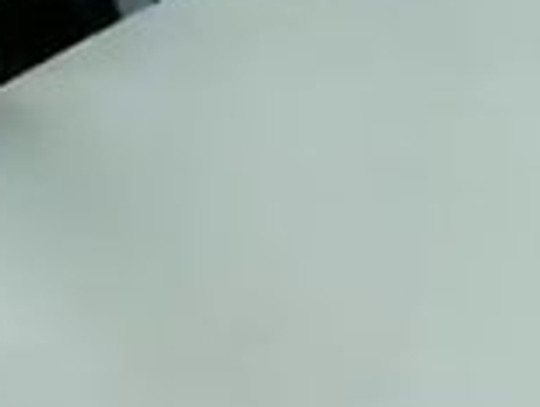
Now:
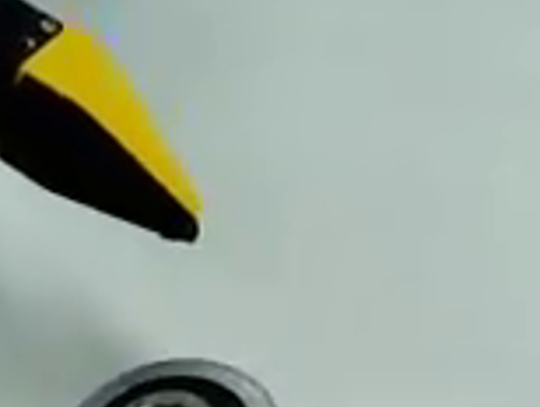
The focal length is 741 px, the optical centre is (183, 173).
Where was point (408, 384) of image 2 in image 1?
out of view
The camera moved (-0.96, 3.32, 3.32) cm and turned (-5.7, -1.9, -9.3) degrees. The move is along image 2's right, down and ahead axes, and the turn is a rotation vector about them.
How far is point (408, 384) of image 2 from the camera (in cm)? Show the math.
In image 1: out of view, so can't triangulate
Depth ≈ 15.0 cm
